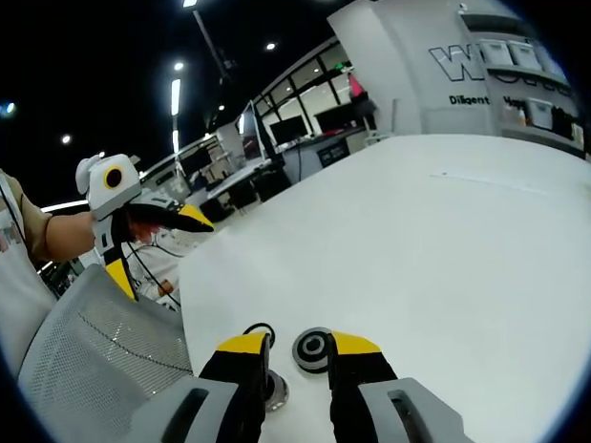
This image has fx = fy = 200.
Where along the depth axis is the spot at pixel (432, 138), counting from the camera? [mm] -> About 705mm
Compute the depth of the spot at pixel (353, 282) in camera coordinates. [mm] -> About 223mm
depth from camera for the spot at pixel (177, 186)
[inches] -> About 155.6in
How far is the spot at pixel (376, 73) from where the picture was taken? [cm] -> About 164.7cm
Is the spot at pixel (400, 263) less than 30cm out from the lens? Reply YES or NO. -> YES
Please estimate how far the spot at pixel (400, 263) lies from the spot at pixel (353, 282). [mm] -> About 62mm
